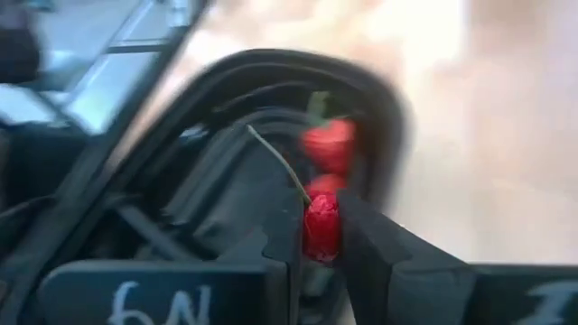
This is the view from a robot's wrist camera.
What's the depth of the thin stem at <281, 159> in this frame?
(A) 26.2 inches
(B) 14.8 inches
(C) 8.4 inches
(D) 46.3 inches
C
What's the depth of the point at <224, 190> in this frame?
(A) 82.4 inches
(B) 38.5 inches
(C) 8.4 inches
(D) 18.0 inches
C
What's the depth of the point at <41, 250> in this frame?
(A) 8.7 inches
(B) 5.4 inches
A
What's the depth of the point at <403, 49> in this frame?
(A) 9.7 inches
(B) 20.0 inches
A
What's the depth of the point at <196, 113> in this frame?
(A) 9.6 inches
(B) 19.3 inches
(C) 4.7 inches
A
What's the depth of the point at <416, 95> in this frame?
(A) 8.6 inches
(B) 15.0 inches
A
